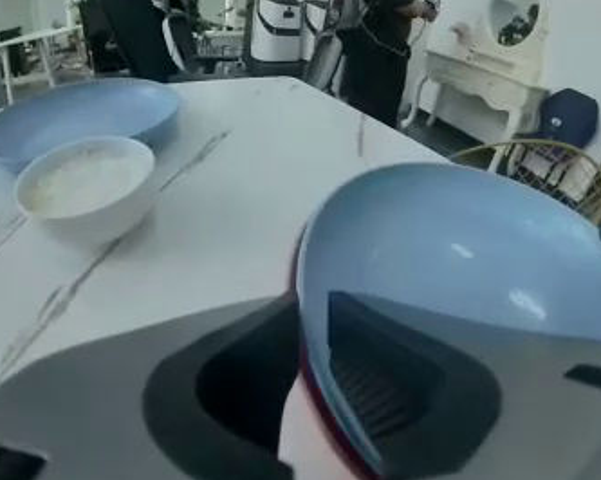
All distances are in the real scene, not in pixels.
- Any idea how far point (x=553, y=100) is from point (x=370, y=17)? A rough figure will do. Tell me briefly.
- roughly 1.4m
- Does point (x=370, y=17) lie beyond 2m of the camera? True or false?
- false
- Which of these is closer to the viewer: point (x=461, y=130) or point (x=175, y=262)? Answer in a sentence.
- Point (x=175, y=262) is in front.
- Please compute the straight-line distance between point (x=508, y=217) and point (x=175, y=262). A rough figure will do. Tell me briefly.
- Just about 0.2m.
- Please give distance of point (x=466, y=31) from point (x=536, y=40). A rough figure will do. Tell me briefly.
- Looks like 0.6m.
- Along the viewing direction, how far away is point (x=536, y=40)? A rough figure will do. Tell me briefly.
- 1.2m or so.
- Need to know if point (x=466, y=31) is further from the camera than point (x=553, y=100). True or false?
- true
- Taking 0.4m as the threshold, is point (x=508, y=217) beyond it from the camera? True or false?
- false
